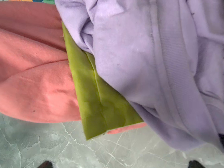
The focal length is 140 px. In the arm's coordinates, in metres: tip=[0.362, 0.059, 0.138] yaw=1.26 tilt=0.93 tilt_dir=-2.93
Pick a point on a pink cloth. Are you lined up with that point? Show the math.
Pink cloth: pixel (16, 66)
Where the gripper would land, going straight down: (167, 150)
Offset right in the picture ≈ -0.090 m
Offset up in the picture ≈ 0.079 m
Picture right, in the arm's axes = (cos(yaw), sin(yaw)) = (cos(1.26), sin(1.26)) = (0.306, 0.952)
Picture up, in the arm's axes = (-sin(yaw), cos(yaw)) = (-0.952, 0.306)
Move = offset right · picture right + offset up · picture up = -0.090 · (0.306, 0.952) + 0.079 · (-0.952, 0.306) = (-0.103, -0.062) m
Goal = tip + move = (0.362, 0.059) + (-0.103, -0.062) = (0.259, -0.003) m
Length of the move = √((-0.103)² + (-0.062)²) = 0.120 m
Lined up (within 0.02 m)? 0.120 ≥ 0.02, so no
